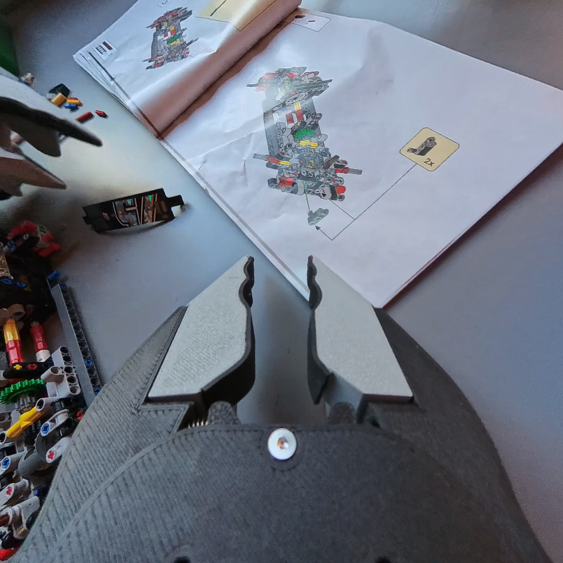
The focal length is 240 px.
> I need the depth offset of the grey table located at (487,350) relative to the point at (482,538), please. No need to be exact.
Close to 8 cm.
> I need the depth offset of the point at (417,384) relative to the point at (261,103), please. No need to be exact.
Close to -14 cm.
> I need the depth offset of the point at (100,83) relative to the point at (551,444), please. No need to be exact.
Close to 17 cm.
